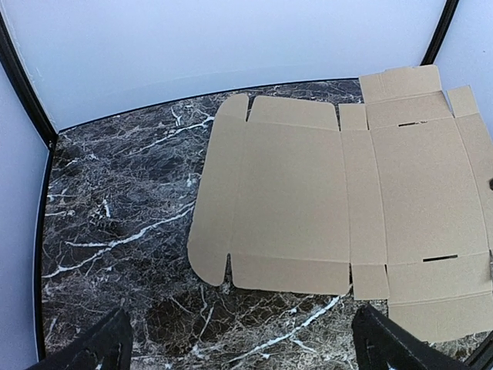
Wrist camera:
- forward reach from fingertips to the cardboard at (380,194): 29.9 centimeters
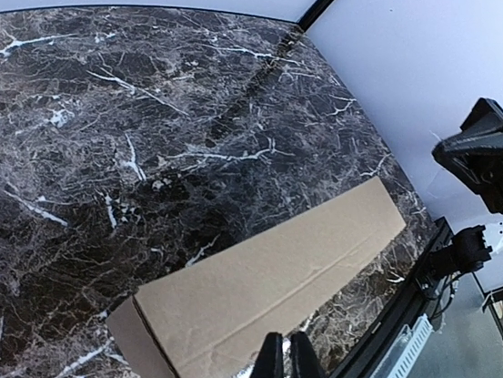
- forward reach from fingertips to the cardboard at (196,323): 3.7 centimeters
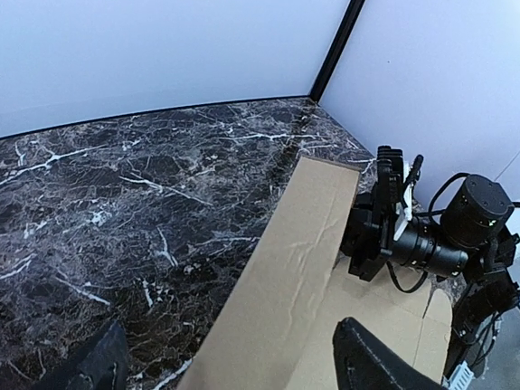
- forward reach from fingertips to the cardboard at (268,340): 5.4 centimeters
